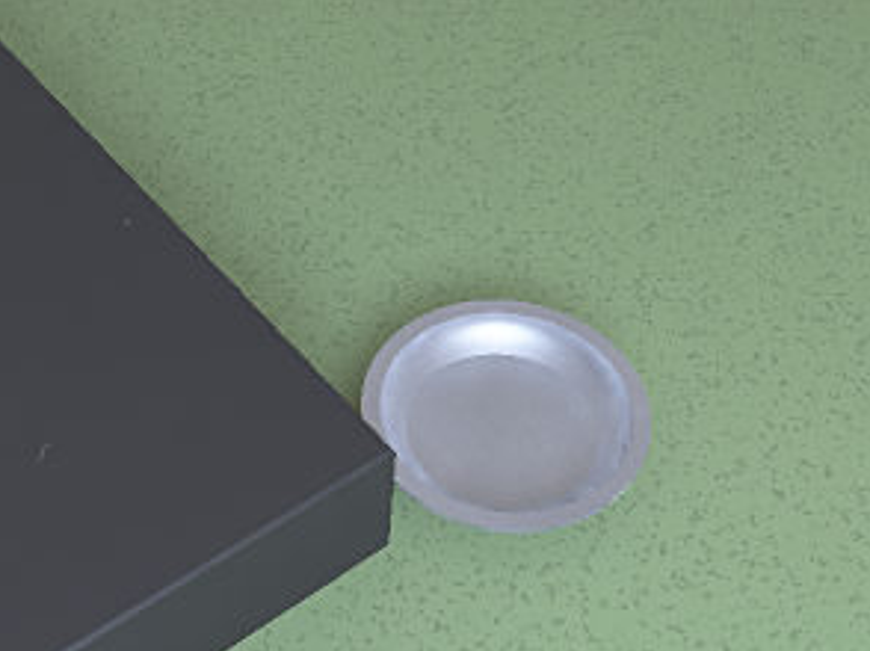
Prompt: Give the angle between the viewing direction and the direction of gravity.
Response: 42 degrees

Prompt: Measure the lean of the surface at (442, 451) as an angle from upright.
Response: 90 degrees

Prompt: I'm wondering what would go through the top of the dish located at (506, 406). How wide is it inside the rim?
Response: 0.05 metres

